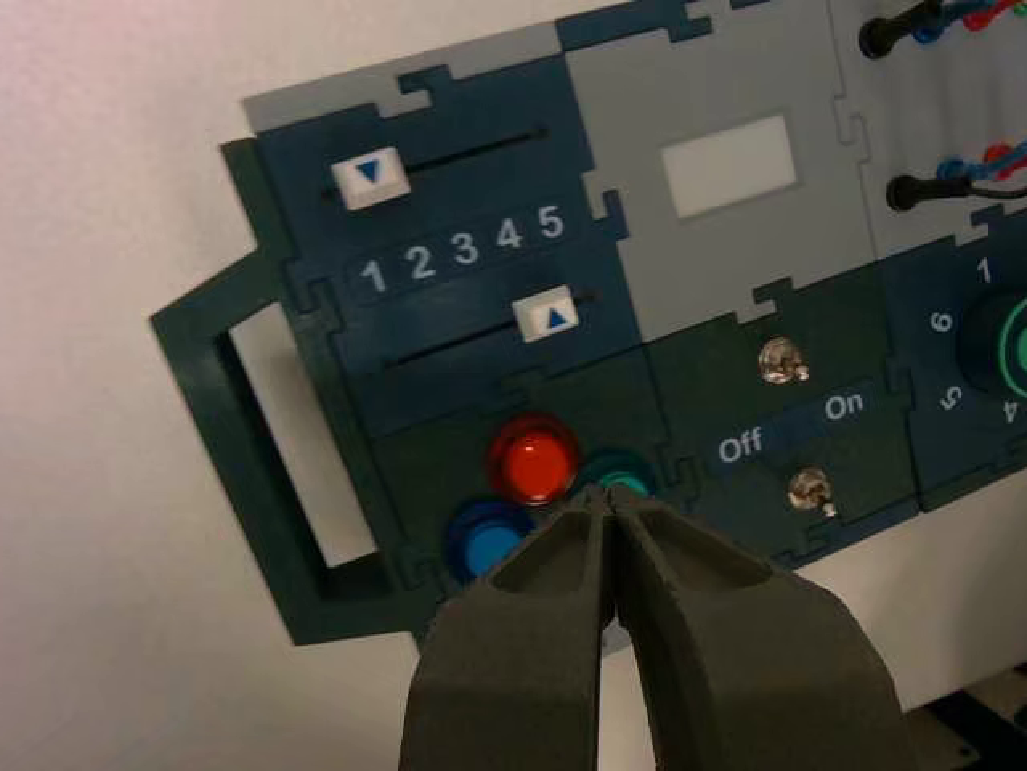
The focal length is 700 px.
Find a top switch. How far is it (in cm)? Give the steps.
Position in the image: (368, 175)
Edges: (340, 189), (404, 168)
Span in pixels = √((404 − 340)² + (189 − 168)²) = 67 px
Real span ≈ 2.0 cm
Depth = focal length × real span ÷ span in pixels = 700 × 2.0 ÷ 67 = 20.9 cm
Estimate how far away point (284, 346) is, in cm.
29.8
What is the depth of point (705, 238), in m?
0.247
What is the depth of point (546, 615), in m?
0.084
